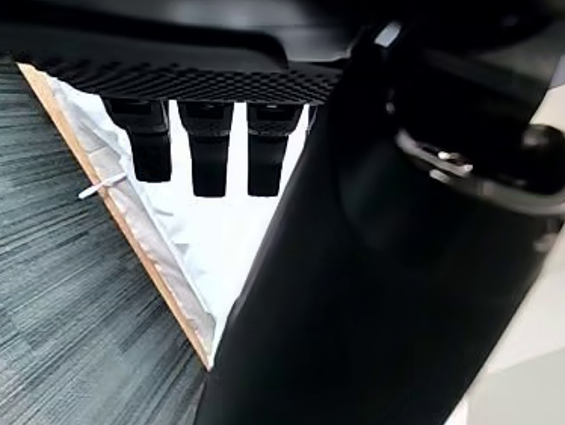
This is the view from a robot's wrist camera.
> Looking at this photo, what's the depth of pixel (11, 168) (cm)? Tell me briefly.
85.7 cm or so.
> How far back from the lens is pixel (250, 62) (cm)? Tell me briefly.
Its depth is about 6.8 cm.
> Determine whether pixel (399, 283) or pixel (263, 167) is closer to the camera. Tell me briefly.
Looks like pixel (399, 283).
> How far away does pixel (160, 74) sit from the point where this was shot (cm)? Tell me briefly.
About 7.6 cm.
> Pixel (213, 142) — depth (cm)? Tell me briefly.
Somewhere near 17.2 cm.
